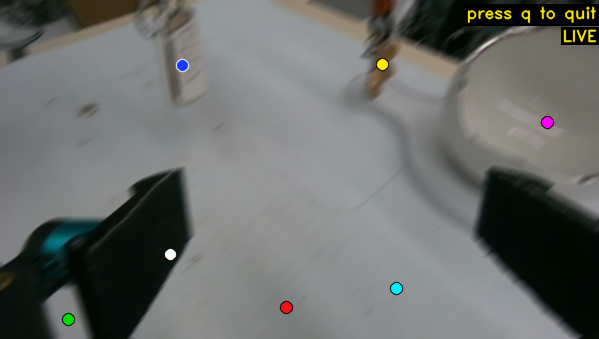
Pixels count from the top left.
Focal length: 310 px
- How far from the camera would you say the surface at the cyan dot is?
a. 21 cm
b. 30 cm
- a
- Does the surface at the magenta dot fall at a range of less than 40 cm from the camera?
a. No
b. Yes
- b
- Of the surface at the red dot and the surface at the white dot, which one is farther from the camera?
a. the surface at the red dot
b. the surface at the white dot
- a
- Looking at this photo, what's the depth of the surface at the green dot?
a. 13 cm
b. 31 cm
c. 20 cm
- c
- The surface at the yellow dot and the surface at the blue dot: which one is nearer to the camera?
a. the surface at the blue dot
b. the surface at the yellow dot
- a
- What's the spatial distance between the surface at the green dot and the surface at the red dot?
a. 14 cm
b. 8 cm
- a
